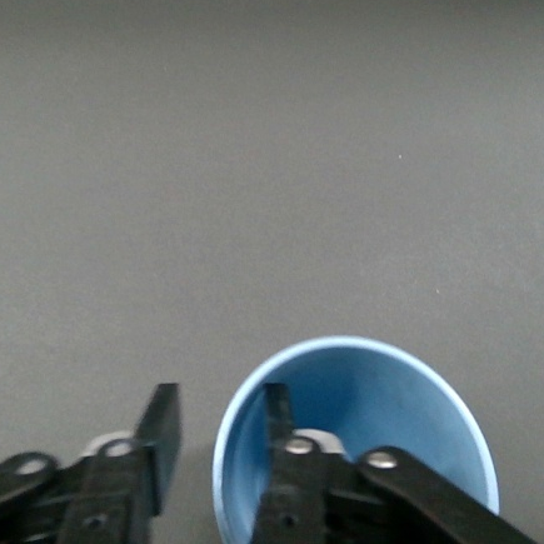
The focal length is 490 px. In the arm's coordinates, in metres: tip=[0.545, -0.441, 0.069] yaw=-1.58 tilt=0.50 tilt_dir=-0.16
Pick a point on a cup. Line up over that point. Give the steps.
Cup: pixel (358, 388)
Going straight down, the gripper lands at: (222, 432)
Error right in the image ≈ 0.050 m
Error up in the image ≈ 0.014 m
Image right, in the arm's axes = (cos(yaw), sin(yaw)) = (cos(-1.58), sin(-1.58)) = (-0.009, -1.000)
Image up, in the arm's axes = (-sin(yaw), cos(yaw)) = (1.000, -0.009)
Move = error right × image right + error up × image up = 0.050 × (-0.009, -1.000) + 0.014 × (1.000, -0.009) = (0.014, -0.050) m
New position = tip + move = (0.545, -0.441) + (0.014, -0.050) = (0.559, -0.491) m
Length of the move = √(0.014² + (-0.050)²) = 0.052 m
Lined up already (within 0.02 m)? 0.052 ≥ 0.02, so no
